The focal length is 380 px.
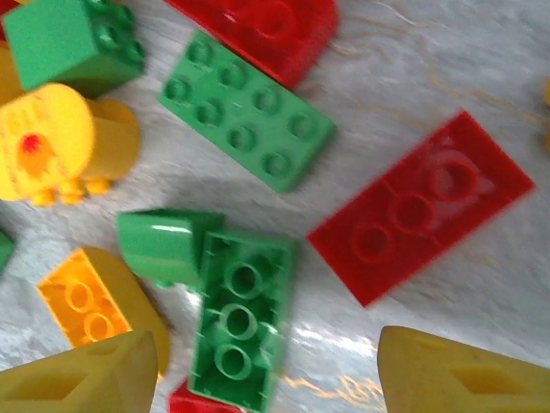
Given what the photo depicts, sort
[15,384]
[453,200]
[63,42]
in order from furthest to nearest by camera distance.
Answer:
[63,42] > [453,200] > [15,384]

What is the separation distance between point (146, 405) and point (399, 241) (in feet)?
0.288

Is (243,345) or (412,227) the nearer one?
(412,227)

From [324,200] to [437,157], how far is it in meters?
0.046

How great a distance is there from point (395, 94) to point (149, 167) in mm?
109

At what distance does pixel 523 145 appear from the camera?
13.1 centimetres

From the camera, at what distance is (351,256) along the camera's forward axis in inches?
5.05

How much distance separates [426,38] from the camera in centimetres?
13.7

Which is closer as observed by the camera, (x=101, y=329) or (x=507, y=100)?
(x=507, y=100)

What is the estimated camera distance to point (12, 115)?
0.148 meters

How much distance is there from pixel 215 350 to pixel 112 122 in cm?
10.2

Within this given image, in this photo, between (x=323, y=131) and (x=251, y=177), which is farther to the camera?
(x=251, y=177)

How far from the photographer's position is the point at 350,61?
0.472ft

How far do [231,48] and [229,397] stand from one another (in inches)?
5.17

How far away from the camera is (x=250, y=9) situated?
0.132 meters

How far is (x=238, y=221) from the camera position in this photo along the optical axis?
160mm

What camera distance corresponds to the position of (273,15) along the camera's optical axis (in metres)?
0.129

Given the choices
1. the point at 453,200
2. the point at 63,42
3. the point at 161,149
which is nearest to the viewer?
the point at 453,200

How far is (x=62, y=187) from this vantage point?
0.484ft

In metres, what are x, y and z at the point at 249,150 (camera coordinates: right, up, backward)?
(-0.009, 0.020, -0.136)

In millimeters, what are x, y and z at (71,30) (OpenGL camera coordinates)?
(-77, 67, -139)

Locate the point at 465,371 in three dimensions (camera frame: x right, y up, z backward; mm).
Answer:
(36, -31, -71)

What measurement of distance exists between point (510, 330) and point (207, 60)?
0.147m
